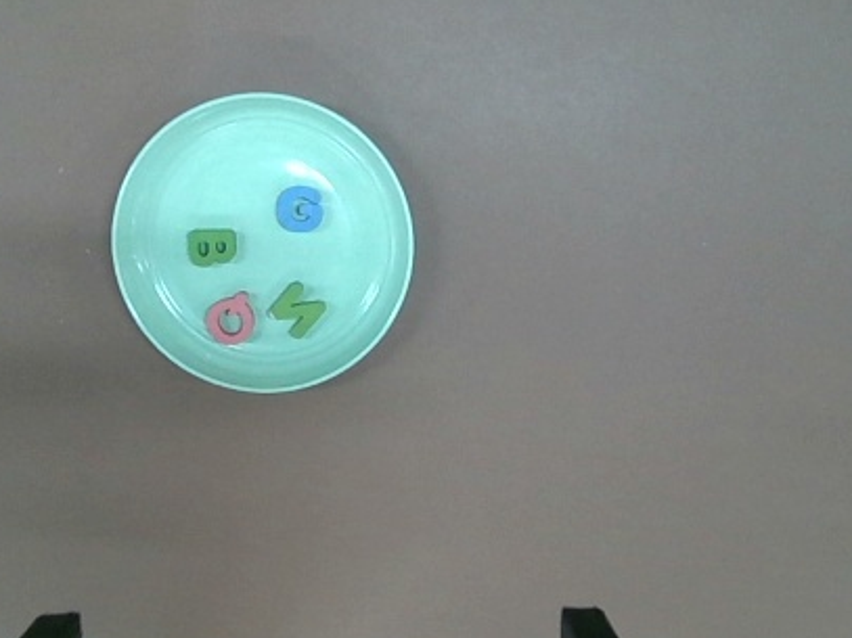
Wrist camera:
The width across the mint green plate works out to 0.199 m.
